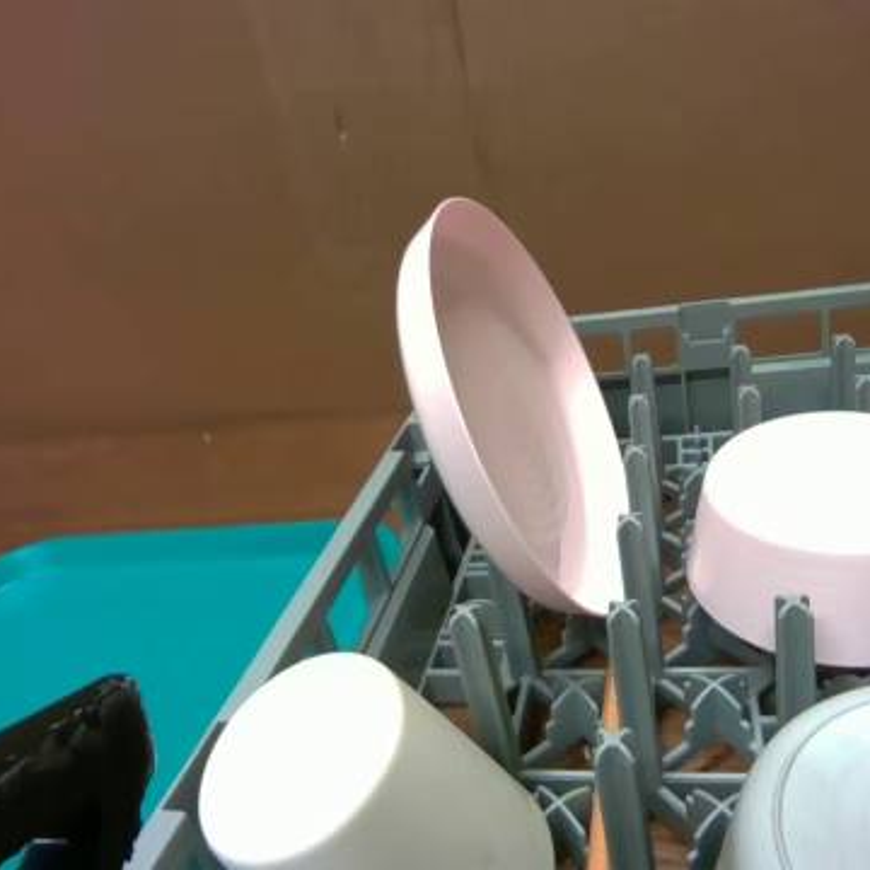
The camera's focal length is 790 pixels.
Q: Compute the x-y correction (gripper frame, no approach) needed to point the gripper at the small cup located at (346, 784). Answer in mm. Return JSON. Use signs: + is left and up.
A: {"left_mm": 39, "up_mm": -73}
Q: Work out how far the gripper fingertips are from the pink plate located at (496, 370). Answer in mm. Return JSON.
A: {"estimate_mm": 264}
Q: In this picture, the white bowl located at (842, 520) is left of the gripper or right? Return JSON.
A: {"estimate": "right"}
